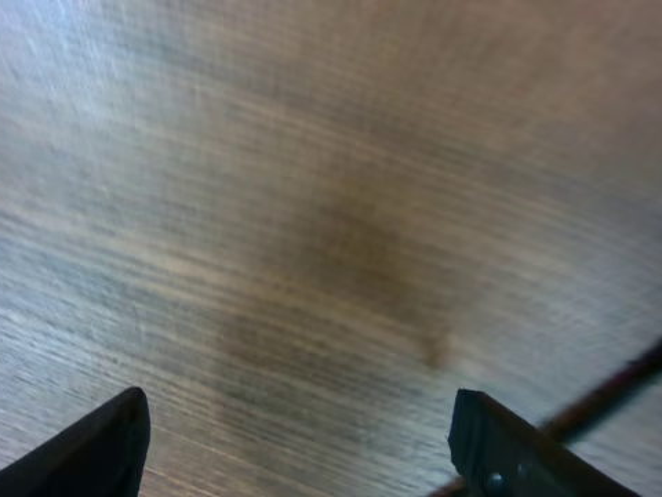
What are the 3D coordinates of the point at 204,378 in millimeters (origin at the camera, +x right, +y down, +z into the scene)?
(-33, 34, 113)

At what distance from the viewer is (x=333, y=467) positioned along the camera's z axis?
11.8 centimetres

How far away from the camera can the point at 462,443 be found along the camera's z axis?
0.315 ft

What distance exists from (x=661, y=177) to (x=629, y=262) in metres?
0.019

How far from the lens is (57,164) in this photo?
102 mm

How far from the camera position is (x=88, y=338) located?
0.112 meters

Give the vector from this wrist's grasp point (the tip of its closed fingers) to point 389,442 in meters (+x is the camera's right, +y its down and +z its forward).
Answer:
(0.020, 0.015, 0.020)

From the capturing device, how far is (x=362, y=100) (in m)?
0.096

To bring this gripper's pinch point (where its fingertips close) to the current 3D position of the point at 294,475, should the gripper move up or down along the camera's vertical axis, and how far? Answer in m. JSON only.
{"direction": "down", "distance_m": 0.026}

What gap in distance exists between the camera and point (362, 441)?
11.5cm

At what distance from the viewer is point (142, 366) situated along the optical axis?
11.3 cm

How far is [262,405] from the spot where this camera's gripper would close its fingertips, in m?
0.024

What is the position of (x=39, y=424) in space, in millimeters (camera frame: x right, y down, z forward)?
(-81, 49, 119)

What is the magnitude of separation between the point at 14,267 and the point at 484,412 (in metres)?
0.114

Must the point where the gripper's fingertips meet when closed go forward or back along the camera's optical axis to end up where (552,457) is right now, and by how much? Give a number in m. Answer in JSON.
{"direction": "back", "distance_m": 0.028}

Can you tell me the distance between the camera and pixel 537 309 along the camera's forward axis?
105 millimetres

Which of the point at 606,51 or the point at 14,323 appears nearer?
the point at 606,51

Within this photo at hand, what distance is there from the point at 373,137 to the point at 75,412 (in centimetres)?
10.6

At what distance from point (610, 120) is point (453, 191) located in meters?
0.034

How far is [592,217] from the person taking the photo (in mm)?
99

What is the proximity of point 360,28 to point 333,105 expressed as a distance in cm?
1.6

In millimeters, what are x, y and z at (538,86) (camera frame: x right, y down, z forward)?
(43, -33, 94)

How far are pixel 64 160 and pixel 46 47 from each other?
0.98 inches
